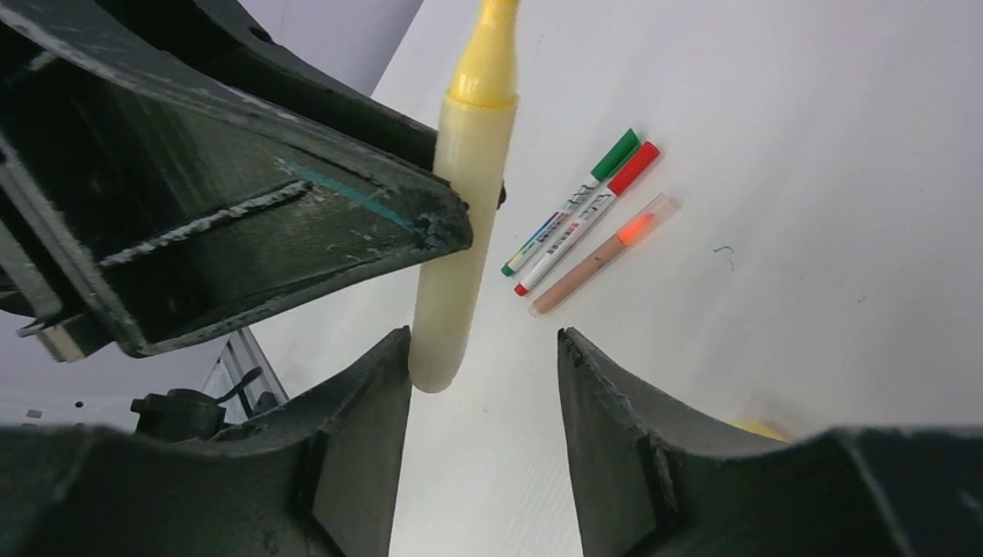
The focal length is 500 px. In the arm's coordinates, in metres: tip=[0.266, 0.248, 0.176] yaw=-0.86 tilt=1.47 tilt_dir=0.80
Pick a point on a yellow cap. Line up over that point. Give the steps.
Yellow cap: pixel (482, 84)
Where the gripper would land: (483, 336)
Error right in the picture ~ 0.050 m
Error up in the picture ~ 0.016 m
Picture right, in the arm's axes = (cos(yaw), sin(yaw)) = (cos(-0.86), sin(-0.86)) = (0.652, -0.758)
Picture up, in the arm's axes = (-sin(yaw), cos(yaw)) = (0.758, 0.652)
Move = error right * picture right + error up * picture up = 0.050 * (0.652, -0.758) + 0.016 * (0.758, 0.652) = (0.045, -0.027) m
Goal = tip + move = (0.266, 0.248) + (0.045, -0.027) = (0.311, 0.221) m
Length of the move = sqrt(0.045**2 + (-0.027)**2) = 0.052 m
Lined up before the move (within 0.02 m)? 0.052 >= 0.02, so no
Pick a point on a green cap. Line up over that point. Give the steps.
Green cap: pixel (619, 153)
Where the gripper would land: (483, 336)
Error right in the picture ~ -0.008 m, ignoring height (the point only appears right of the landing spot because of the viewpoint)
Error up in the picture ~ 0.197 m
Picture right, in the arm's axes = (cos(yaw), sin(yaw)) = (cos(-0.86), sin(-0.86)) = (0.652, -0.758)
Picture up, in the arm's axes = (-sin(yaw), cos(yaw)) = (0.758, 0.652)
Move = error right * picture right + error up * picture up = -0.008 * (0.652, -0.758) + 0.197 * (0.758, 0.652) = (0.144, 0.135) m
Goal = tip + move = (0.266, 0.248) + (0.144, 0.135) = (0.410, 0.383) m
Length of the move = sqrt(0.144**2 + 0.135**2) = 0.197 m
Lined up before the move (within 0.02 m)? 0.197 >= 0.02, so no
